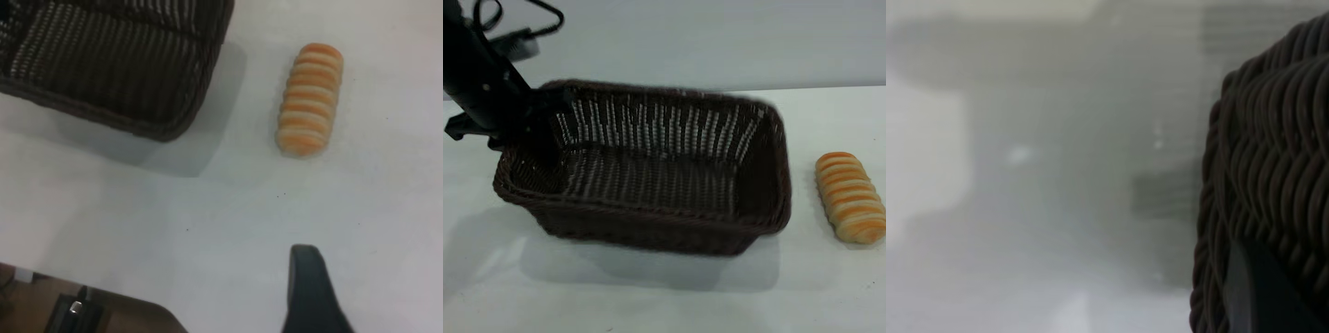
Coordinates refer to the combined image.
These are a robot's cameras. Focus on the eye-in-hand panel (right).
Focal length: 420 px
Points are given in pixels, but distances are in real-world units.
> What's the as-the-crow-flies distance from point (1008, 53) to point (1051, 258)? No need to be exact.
Around 10 centimeters
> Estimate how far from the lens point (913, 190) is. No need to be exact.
Around 19 centimeters
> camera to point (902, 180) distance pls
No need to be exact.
Around 19 centimeters
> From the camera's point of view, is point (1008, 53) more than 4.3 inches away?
Yes
